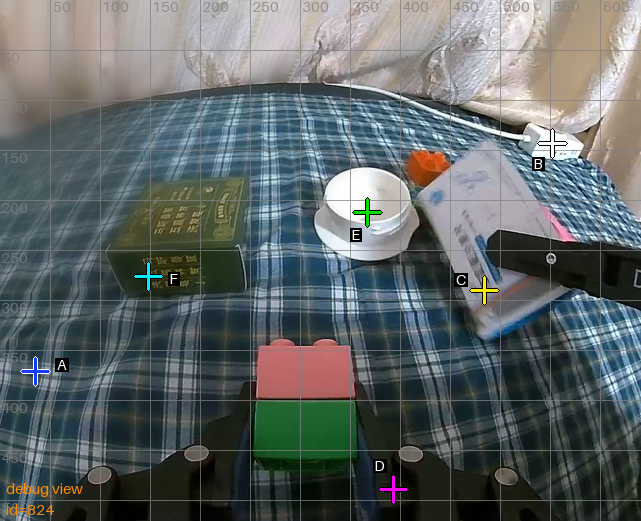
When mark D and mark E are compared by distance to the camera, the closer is mark D.
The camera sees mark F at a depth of 0.142 meters.
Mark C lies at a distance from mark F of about 0.167 meters.
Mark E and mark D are 0.149 meters apart.
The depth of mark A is 0.112 meters.
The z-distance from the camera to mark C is 0.152 meters.
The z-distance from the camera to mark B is 0.385 meters.
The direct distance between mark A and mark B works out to 0.619 meters.
